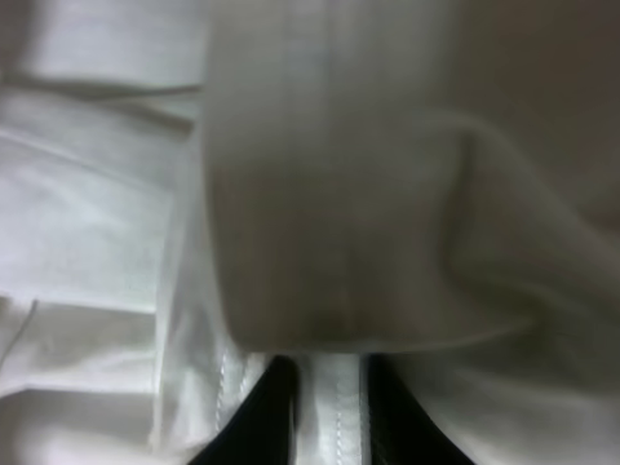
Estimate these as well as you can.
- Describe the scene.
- Folds of pale white or grey fabric fill the view, with visible stitching along some of the edges. A blurry, shadowed fold hangs across the middle and right. Two dark gripper tips show at the bottom edge.
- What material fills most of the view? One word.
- Fabric
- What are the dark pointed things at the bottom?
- They look like the tips of the gripper's fingers.
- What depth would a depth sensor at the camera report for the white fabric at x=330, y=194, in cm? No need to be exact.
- 8 cm
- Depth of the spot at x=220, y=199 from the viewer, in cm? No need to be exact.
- 8 cm
